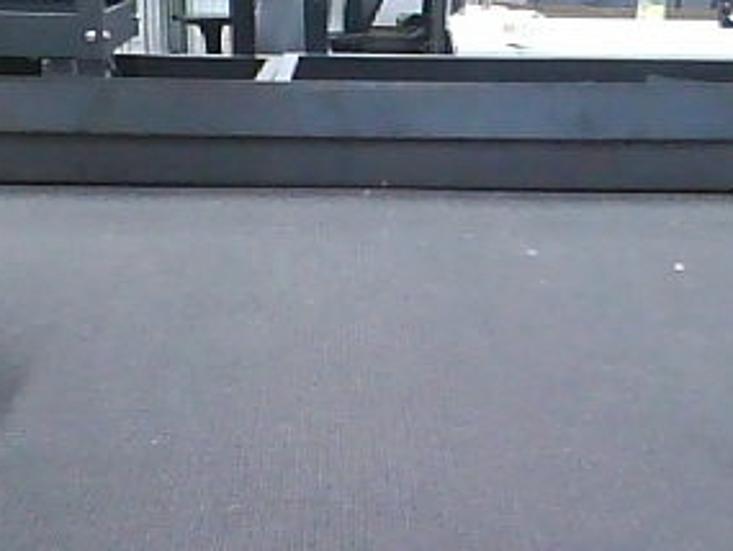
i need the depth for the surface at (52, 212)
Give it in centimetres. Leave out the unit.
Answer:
86.9
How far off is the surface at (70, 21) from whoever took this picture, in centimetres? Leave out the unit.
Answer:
158.9
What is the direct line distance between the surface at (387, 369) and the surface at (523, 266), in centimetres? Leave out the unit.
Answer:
18.5
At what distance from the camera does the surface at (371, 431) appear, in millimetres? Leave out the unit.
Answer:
552
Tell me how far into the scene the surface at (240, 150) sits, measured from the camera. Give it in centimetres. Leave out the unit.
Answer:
97.7
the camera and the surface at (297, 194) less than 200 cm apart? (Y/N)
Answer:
Y
